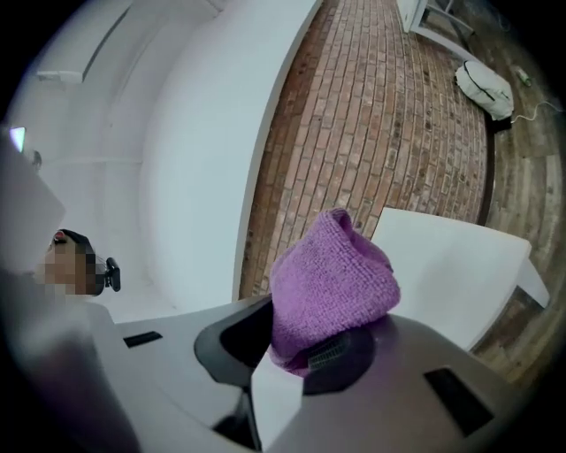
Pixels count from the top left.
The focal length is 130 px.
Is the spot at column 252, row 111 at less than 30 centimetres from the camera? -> No.
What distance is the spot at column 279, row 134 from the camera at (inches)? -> About 26.1 inches.
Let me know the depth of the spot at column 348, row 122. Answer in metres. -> About 0.538 metres.
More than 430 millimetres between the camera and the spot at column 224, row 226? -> Yes.
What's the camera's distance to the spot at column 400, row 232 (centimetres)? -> About 38.3 centimetres.
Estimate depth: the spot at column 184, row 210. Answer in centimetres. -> About 83.8 centimetres.
